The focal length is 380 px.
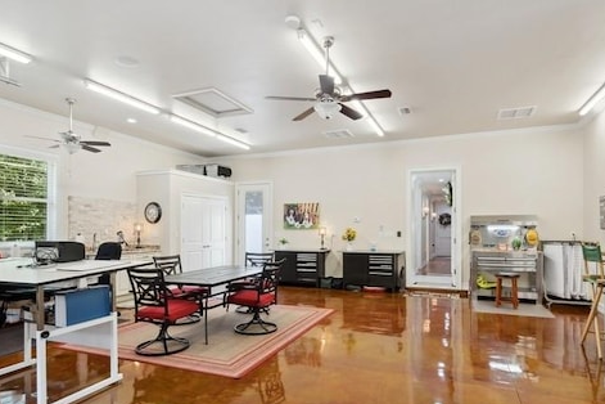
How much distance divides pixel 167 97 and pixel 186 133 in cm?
197

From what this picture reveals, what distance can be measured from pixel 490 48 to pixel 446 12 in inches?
36.9

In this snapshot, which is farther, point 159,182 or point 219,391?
point 159,182

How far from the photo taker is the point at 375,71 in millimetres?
4618

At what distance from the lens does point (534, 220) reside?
695 centimetres

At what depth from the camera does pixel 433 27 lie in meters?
3.64

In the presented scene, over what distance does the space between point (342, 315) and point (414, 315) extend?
1094mm

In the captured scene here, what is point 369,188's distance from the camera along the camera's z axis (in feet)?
27.3

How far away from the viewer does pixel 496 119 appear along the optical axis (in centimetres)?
652

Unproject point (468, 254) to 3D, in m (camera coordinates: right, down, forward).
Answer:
(3.30, 1.04, 7.40)

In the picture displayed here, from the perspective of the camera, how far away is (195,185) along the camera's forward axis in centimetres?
823

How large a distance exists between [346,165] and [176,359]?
5861mm

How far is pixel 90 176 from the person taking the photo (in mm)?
6790

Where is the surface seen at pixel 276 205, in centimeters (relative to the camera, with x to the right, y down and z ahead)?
(-62, 9, 917)

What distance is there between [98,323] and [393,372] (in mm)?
2667

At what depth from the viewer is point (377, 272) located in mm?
7696

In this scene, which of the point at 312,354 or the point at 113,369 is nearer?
the point at 113,369

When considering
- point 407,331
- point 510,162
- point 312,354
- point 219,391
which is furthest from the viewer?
point 510,162

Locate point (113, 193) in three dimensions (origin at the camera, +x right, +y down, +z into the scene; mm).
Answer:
(-3576, -145, 7186)

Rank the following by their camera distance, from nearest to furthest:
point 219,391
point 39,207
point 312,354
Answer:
point 219,391 → point 312,354 → point 39,207

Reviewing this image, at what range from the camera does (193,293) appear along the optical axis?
4332mm

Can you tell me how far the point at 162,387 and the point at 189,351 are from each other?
845mm
